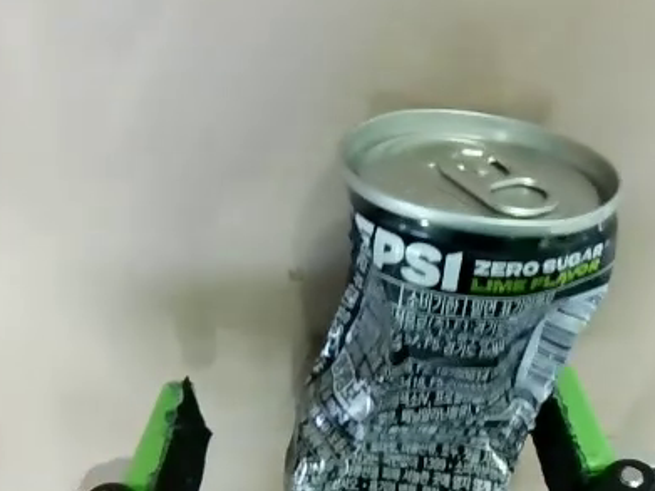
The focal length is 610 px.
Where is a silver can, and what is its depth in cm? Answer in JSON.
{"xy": [486, 228], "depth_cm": 8.9}
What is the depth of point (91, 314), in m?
0.14
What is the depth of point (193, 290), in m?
0.14
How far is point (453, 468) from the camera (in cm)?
10.7
